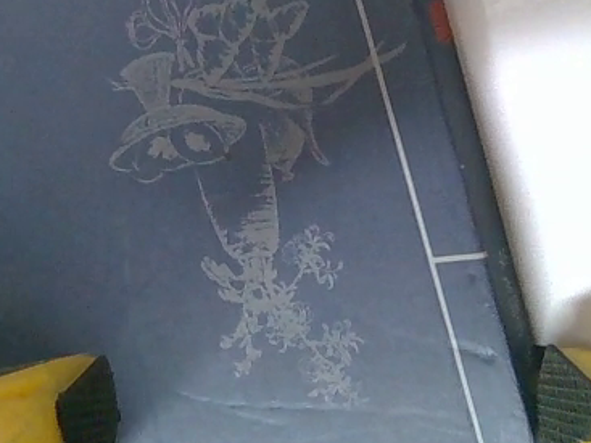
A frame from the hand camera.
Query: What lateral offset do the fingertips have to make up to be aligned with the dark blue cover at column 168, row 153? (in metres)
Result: For the dark blue cover at column 168, row 153: 0.031 m left.
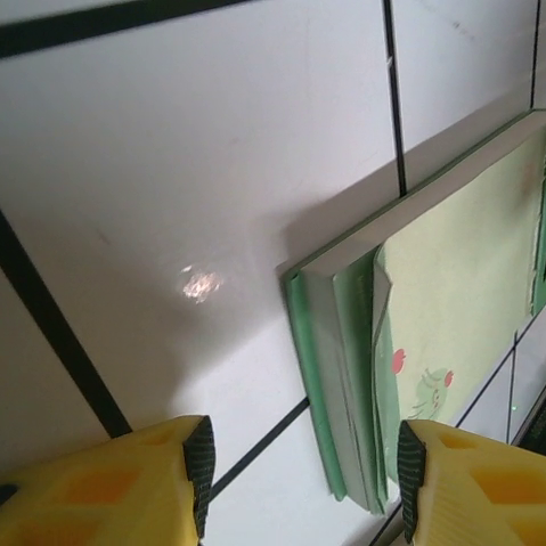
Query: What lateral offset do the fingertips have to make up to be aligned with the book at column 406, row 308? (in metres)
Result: For the book at column 406, row 308: 0.028 m right.
